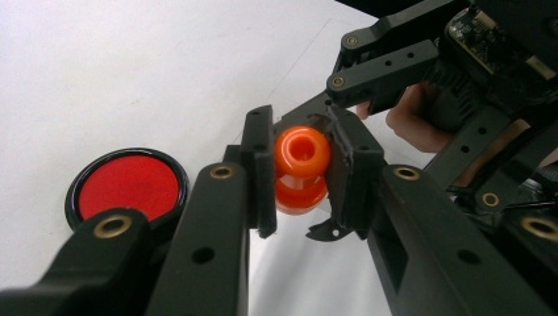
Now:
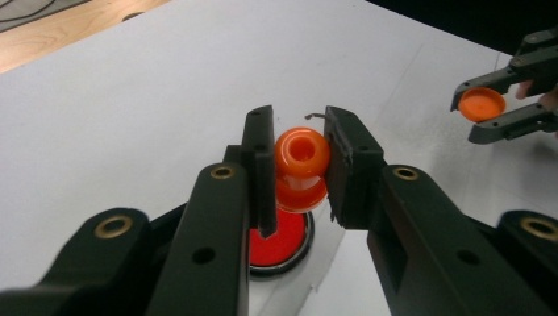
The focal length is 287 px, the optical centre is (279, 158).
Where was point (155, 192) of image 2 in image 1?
[6, 171]
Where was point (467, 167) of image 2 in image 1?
hidden
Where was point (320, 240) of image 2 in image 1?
hidden
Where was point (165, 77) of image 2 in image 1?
[34, 46]
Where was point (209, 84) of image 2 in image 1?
[90, 55]
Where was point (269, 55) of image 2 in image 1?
[165, 26]
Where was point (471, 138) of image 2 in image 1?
moved
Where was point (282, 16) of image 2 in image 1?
out of view
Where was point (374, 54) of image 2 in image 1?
[280, 27]
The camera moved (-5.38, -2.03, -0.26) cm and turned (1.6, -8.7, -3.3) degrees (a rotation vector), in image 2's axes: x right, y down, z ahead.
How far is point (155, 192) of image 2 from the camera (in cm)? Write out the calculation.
Same point in image 1: (6, 171)
Lens distortion: small
Without the rotation = (6, 171) rotated by (-1.6, 8.7, 3.3) degrees = (78, 164)
Shift in x = 78 - 155 = -77 px
Pixels from centre = 78 - 279 = -201 px
Depth = (focal length * move right - pixels from centre * move ahead) / shift = (287 * (-5.38) - (-201) * (-0.26)) / (-77) = (-1544.06 - 52.26) / (-77) = -1596.32 / (-77) = 20.7 cm
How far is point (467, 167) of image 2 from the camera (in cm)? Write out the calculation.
Same point in image 1: hidden, so can't triangulate
Depth by eye ~ 25.6 cm
